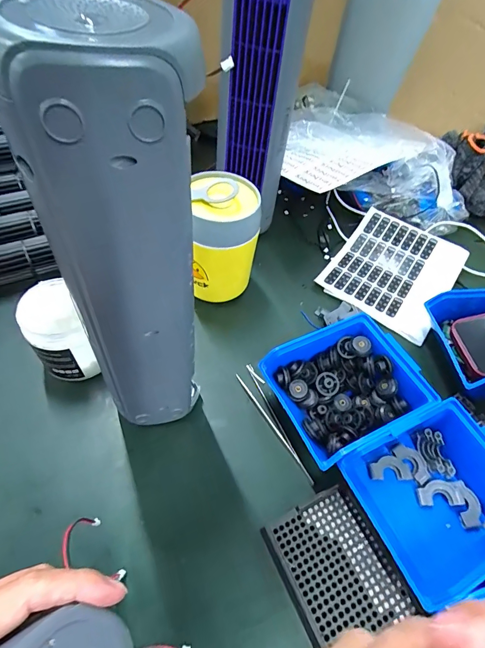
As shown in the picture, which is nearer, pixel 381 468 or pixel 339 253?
pixel 381 468

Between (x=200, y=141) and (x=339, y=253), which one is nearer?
(x=339, y=253)

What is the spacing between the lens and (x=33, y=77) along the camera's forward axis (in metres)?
0.13

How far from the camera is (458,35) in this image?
1.994 ft

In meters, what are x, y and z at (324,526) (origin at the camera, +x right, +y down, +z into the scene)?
(0.071, 0.175, 0.315)

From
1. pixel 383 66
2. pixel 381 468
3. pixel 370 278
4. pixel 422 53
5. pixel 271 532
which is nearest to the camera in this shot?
pixel 271 532

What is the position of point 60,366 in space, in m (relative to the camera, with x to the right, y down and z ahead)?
(-0.179, 0.042, 0.366)

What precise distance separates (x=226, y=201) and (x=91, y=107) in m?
0.26

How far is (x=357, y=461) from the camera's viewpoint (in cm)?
35.0

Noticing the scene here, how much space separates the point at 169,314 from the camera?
0.903 ft

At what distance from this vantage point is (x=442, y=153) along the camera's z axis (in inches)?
20.62

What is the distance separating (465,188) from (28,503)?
28.22 inches

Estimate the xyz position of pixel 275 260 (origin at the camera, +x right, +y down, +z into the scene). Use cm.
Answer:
(4.8, -9.0, 52.6)

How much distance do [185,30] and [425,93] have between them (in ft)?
2.36

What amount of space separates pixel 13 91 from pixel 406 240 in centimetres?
53.2

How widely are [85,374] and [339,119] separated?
2.248 ft

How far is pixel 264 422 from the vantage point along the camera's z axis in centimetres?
38.1

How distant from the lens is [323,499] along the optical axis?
0.33 m

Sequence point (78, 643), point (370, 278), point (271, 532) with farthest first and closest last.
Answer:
point (370, 278), point (271, 532), point (78, 643)

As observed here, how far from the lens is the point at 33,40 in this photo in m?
0.13

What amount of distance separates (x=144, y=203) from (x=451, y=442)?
351 millimetres

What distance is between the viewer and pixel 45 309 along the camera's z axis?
1.188 feet

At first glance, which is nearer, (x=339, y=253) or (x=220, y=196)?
(x=220, y=196)
